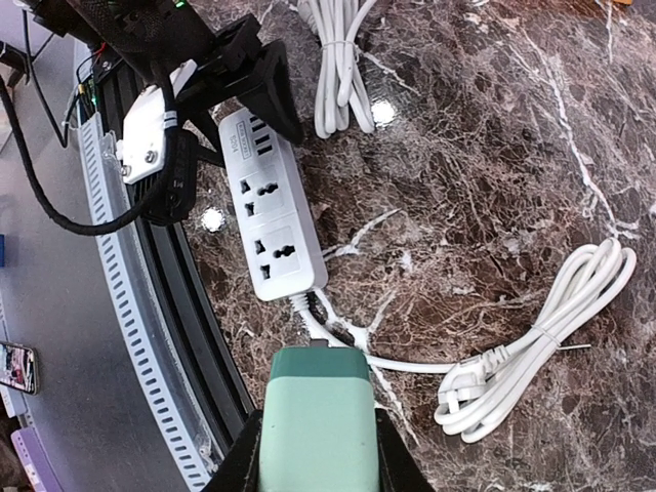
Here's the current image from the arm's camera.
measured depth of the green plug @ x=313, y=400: 7.9 cm
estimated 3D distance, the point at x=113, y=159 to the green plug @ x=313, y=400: 39.3 cm
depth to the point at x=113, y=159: 35.7 cm
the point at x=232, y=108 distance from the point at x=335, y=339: 23.1 cm
